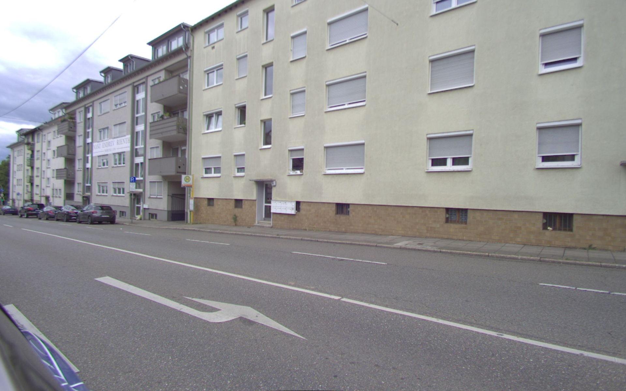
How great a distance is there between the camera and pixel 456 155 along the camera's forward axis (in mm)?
11869

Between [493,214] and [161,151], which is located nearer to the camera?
[493,214]

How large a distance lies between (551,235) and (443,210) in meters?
3.23

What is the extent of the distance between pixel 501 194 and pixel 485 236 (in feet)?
4.82

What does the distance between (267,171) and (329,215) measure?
4747mm

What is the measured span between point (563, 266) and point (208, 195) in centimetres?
1868

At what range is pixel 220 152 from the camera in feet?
67.9

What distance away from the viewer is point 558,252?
29.9ft

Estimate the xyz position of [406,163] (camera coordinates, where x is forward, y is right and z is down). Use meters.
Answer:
(12.90, 3.89, -1.20)

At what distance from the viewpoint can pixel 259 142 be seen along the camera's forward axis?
18.4 meters

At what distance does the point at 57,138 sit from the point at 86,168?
12.8m

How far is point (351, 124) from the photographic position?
1451 centimetres

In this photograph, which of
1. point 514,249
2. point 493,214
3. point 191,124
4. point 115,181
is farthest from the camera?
point 115,181

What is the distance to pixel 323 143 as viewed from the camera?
50.9ft

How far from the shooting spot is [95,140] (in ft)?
115

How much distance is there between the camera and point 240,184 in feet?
63.7

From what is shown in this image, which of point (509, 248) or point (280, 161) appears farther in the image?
point (280, 161)

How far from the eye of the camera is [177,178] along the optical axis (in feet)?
79.2

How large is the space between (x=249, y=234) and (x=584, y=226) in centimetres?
1248

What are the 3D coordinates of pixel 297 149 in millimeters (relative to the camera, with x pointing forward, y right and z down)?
(16615, -548, -2217)

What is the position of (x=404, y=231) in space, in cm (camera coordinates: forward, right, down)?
(1294, 384, 144)

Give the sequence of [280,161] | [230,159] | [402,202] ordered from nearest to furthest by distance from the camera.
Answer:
[402,202], [280,161], [230,159]

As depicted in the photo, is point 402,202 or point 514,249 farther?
point 402,202
